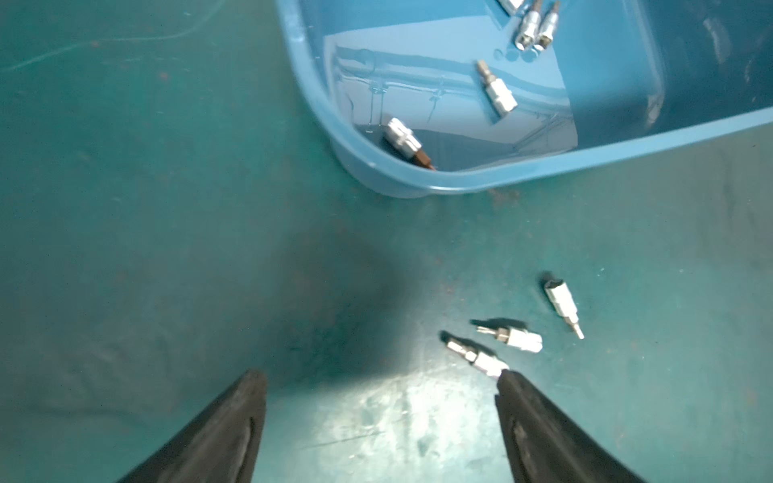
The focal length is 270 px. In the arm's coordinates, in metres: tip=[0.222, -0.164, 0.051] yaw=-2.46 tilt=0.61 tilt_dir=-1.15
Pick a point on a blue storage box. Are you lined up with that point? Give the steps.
Blue storage box: pixel (653, 74)
Spot straight below the gripper: (367, 352)
Gap right in the picture ≈ 0.185 m
Gap up in the picture ≈ 0.156 m
Picture right, in the arm's axes = (cos(yaw), sin(yaw)) = (cos(-2.46), sin(-2.46)) = (-0.777, -0.630)
Picture up, in the arm's axes = (-sin(yaw), cos(yaw)) = (0.630, -0.777)
Move = gap right × picture right + gap up × picture up = 0.185 × (-0.777, -0.630) + 0.156 × (0.630, -0.777) = (-0.045, -0.238) m
Target = tip + move = (0.222, -0.164) + (-0.045, -0.238) = (0.177, -0.402) m
Length of the move = √((-0.045)² + (-0.238)²) = 0.242 m
Lined up (within 0.02 m)? 0.242 ≥ 0.02, so no
